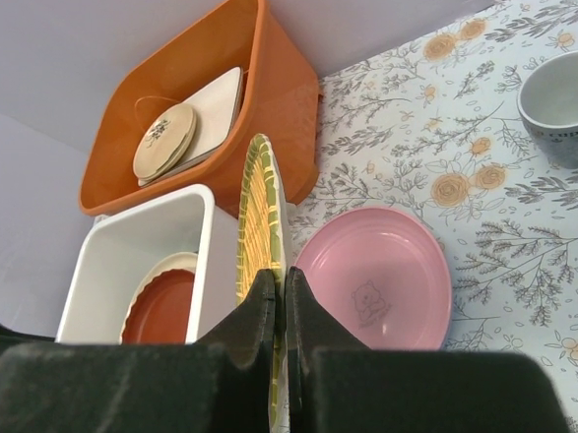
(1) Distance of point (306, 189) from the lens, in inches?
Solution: approx. 20.8 in
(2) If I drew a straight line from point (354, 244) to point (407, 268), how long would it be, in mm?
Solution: approx. 67 mm
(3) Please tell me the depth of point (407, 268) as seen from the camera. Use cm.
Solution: approx. 39.0 cm
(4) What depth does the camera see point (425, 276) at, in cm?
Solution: approx. 37.0 cm
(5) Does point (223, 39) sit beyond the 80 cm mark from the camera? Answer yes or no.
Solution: no
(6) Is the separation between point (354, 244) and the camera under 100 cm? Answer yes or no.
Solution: yes
